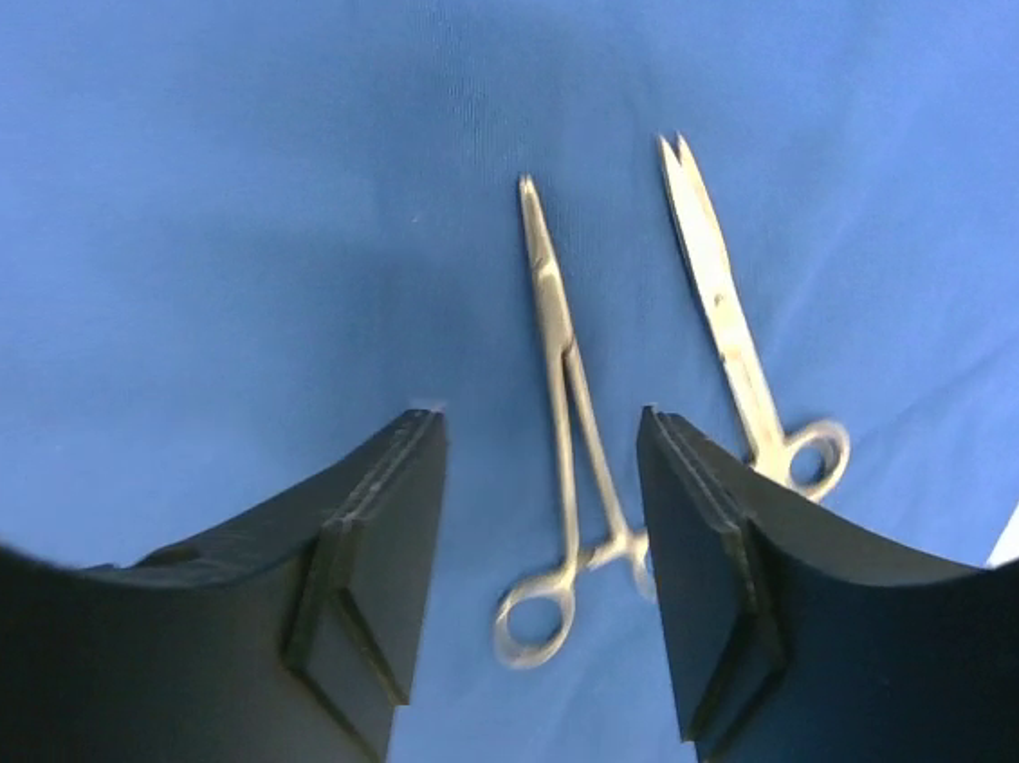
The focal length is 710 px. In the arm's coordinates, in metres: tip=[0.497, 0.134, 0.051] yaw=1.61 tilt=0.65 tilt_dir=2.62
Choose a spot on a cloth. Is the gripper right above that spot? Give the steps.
Cloth: pixel (260, 118)
Where the gripper would land: (483, 365)
Offset right in the picture ≈ -0.046 m
Offset up in the picture ≈ 0.060 m
Picture right, in the arm's axes = (cos(yaw), sin(yaw)) = (cos(1.61), sin(1.61)) = (-0.039, 0.999)
Picture up, in the arm's axes = (-sin(yaw), cos(yaw)) = (-0.999, -0.039)
Move = offset right × picture right + offset up × picture up = -0.046 × (-0.039, 0.999) + 0.060 × (-0.999, -0.039) = (-0.058, -0.048) m
Goal = tip + move = (0.497, 0.134) + (-0.058, -0.048) = (0.439, 0.086) m
Length of the move = √((-0.058)² + (-0.048)²) = 0.075 m
Lined up (within 0.02 m)? 0.075 ≥ 0.02, so no
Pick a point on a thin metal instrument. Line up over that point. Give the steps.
Thin metal instrument: pixel (700, 235)
Where the gripper would land: (483, 365)
Offset right in the picture ≈ 0.058 m
Offset up in the picture ≈ 0.030 m
Picture right, in the arm's axes = (cos(yaw), sin(yaw)) = (cos(1.61), sin(1.61)) = (-0.039, 0.999)
Picture up, in the arm's axes = (-sin(yaw), cos(yaw)) = (-0.999, -0.039)
Move = offset right × picture right + offset up × picture up = 0.058 × (-0.039, 0.999) + 0.030 × (-0.999, -0.039) = (-0.032, 0.057) m
Goal = tip + move = (0.497, 0.134) + (-0.032, 0.057) = (0.465, 0.191) m
Length of the move = √((-0.032)² + 0.057²) = 0.065 m
Already lined up (within 0.02 m)? 0.065 ≥ 0.02, so no
